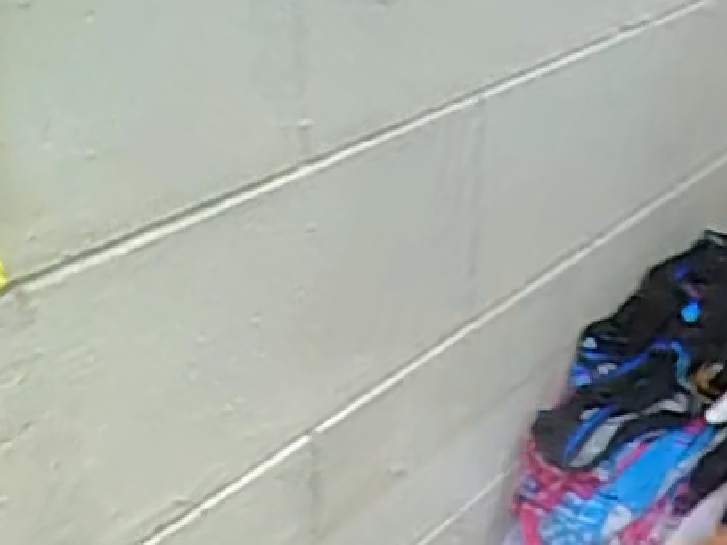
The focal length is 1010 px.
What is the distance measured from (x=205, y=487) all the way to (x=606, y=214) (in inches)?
22.08

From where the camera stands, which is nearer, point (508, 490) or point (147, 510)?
point (147, 510)

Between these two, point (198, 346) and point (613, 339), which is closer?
point (198, 346)

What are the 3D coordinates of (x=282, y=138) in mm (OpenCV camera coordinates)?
(-50, -82, 618)

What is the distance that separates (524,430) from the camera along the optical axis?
1043 mm

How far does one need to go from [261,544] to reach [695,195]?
0.645 m

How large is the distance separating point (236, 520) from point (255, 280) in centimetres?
19.1

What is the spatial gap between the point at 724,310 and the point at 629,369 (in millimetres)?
113

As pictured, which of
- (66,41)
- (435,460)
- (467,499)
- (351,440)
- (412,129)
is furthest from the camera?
(467,499)

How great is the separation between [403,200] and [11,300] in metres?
0.373

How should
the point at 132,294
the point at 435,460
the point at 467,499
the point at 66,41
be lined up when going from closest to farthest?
the point at 66,41, the point at 132,294, the point at 435,460, the point at 467,499

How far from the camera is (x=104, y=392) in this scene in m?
0.573

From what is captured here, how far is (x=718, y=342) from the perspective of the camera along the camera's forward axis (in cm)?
98.7

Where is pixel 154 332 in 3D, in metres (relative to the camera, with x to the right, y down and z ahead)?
(-0.122, 0.035, 0.584)

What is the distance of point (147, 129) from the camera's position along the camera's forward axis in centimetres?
55.6

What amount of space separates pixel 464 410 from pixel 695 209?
0.386 metres

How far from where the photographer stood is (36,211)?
50.6 centimetres

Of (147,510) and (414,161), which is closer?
(147,510)

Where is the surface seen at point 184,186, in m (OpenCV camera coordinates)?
(-0.102, -0.049, 0.575)

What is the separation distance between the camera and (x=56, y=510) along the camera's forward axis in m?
0.576

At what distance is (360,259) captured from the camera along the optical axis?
850 millimetres

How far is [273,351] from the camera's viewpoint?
2.213ft

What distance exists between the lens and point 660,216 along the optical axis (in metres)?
1.093
